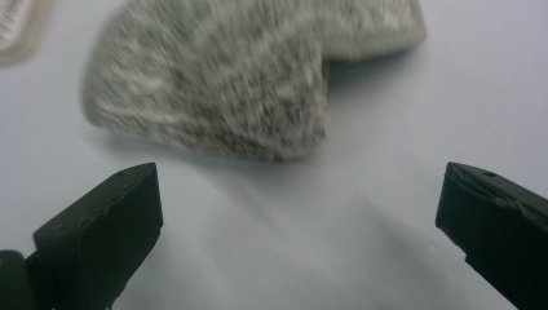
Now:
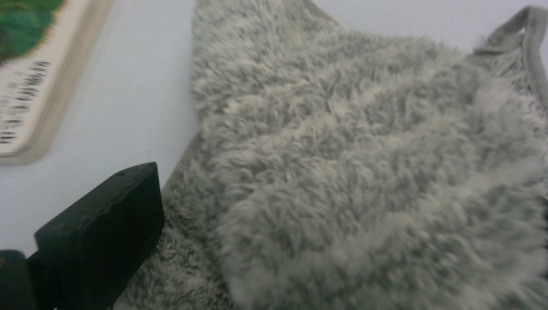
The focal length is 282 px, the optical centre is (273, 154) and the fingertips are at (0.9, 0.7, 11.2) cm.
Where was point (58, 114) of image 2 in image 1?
[40, 26]
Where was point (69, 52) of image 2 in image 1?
out of view
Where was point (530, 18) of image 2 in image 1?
out of view
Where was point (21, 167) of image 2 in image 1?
[14, 67]
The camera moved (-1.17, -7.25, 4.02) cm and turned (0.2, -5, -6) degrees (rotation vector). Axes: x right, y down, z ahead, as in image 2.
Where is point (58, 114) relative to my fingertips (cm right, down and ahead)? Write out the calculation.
In image 1: (40, 26)
Lens distortion: small
With the camera's turn undone = (40, 26) rotated by (-0.2, 5, 6) degrees = (92, 14)
Parallax in y = 14 − 114 = -100 px
Pixels from centre = 14 − 154 = -140 px
Depth = (focal length × move down − pixels from centre × move ahead) ÷ parallax = (282 × (-7.25) − (-140) × 4.02) ÷ (-100) = (-2044.5 − (-562.8)) ÷ (-100) = -1481.7 ÷ (-100) = 14.8 cm
Right of the camera = (x − centre x) × depth ÷ focal length = (58 − 273) × 14.8 ÷ 282 = -11.3 cm
Down from the camera = (y − centre y) × depth ÷ focal length = (114 − 154) × 14.8 ÷ 282 = -2.1 cm
Offset = (right, down, depth) − fingertips = (-11.3, -2.1, 14.8) − (0.9, 0.7, 11.2) = (-12.2, -2.8, 3.6) cm
If I closed now, would that point be between the fingertips? no
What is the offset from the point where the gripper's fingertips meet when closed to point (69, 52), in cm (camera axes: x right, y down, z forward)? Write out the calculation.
In image 1: out of view, so can't triangulate
Depth by eye ≈ 16.2 cm
Right of the camera ≈ -11.9 cm
Down from the camera ≈ -6.0 cm
Offset = (right, down, depth) − fingertips = (-11.9, -6.0, 16.2) − (0.9, 0.7, 11.2) = (-12.8, -6.7, 5.0) cm
If I closed now, would that point be between the fingertips? no
